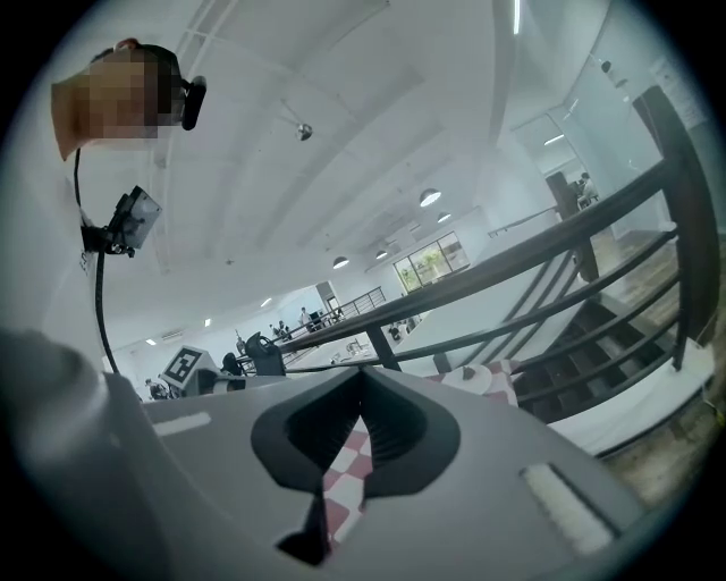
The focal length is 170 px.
Looking at this photo, is the spot at (288, 191) or the spot at (256, 188) farther from where the picture was taken?

The spot at (288, 191).

How far is the spot at (276, 257) from me, looking through this camera?

Approximately 5.0 m.

Can you measure the spot at (276, 257) to the spot at (318, 353)?

Approximately 3.2 m.

